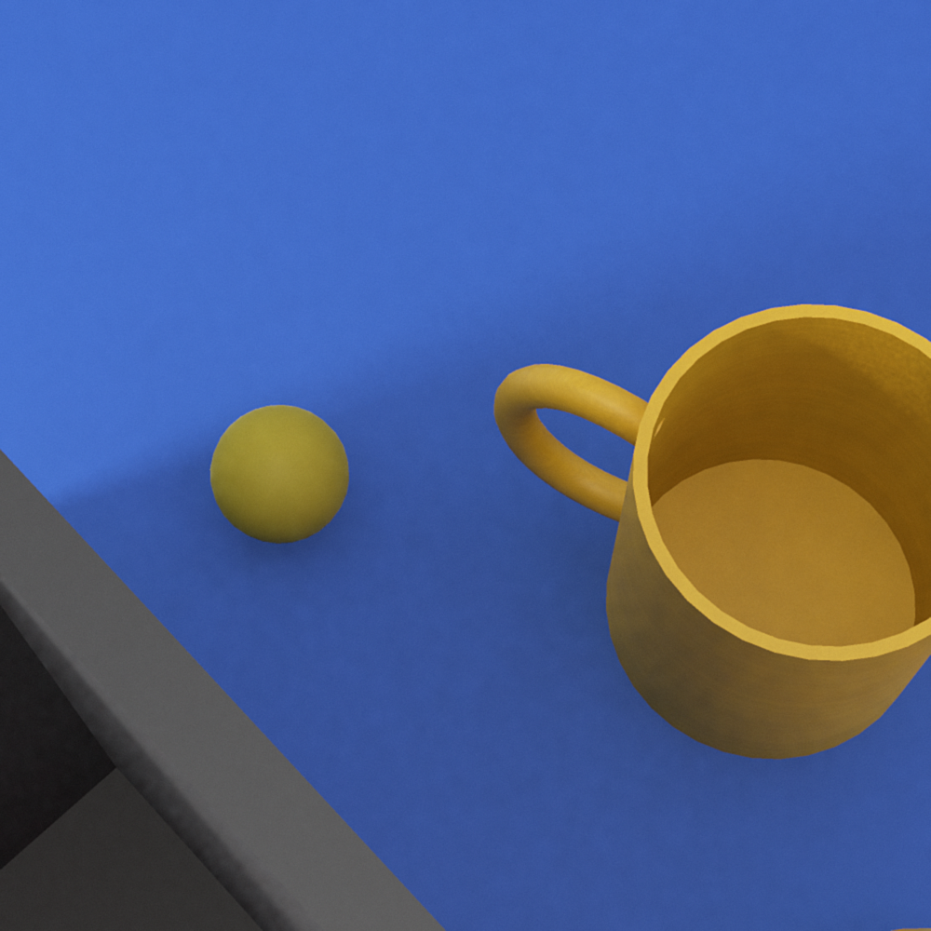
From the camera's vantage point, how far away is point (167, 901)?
510 millimetres

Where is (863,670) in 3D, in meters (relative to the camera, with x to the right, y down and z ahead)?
(0.083, 0.043, 0.449)

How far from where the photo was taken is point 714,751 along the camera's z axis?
52.5cm

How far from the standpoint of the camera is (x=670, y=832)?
518 millimetres

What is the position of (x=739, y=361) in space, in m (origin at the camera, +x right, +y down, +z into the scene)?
(0.062, -0.023, 0.481)

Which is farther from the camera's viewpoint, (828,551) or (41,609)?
(828,551)

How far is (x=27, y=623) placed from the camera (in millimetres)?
356

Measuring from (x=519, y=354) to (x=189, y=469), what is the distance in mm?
91

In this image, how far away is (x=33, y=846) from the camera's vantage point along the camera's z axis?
51.4 centimetres

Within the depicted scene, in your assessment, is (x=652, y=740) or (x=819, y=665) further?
(x=652, y=740)

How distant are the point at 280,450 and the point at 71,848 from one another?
0.354ft

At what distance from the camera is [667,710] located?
0.519 meters

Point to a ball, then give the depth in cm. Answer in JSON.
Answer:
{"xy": [279, 474], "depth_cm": 51.5}

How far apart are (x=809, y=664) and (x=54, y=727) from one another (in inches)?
6.39

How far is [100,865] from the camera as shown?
1.682 feet

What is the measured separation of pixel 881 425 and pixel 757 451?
0.148 ft

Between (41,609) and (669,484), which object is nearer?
(41,609)

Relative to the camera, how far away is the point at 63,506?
1.796ft
